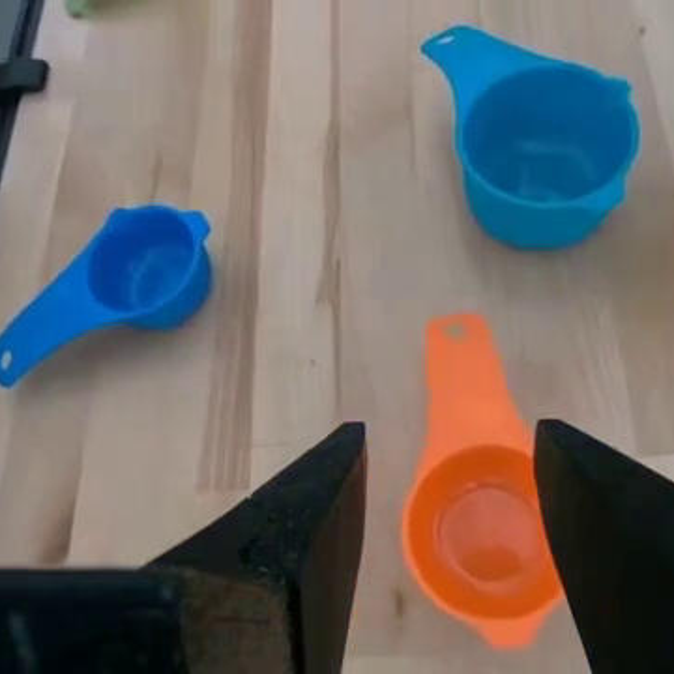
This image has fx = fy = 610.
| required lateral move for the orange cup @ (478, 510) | Right |
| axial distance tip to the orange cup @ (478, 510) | 130 millimeters |
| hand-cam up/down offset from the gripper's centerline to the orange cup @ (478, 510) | 109 millimeters down |
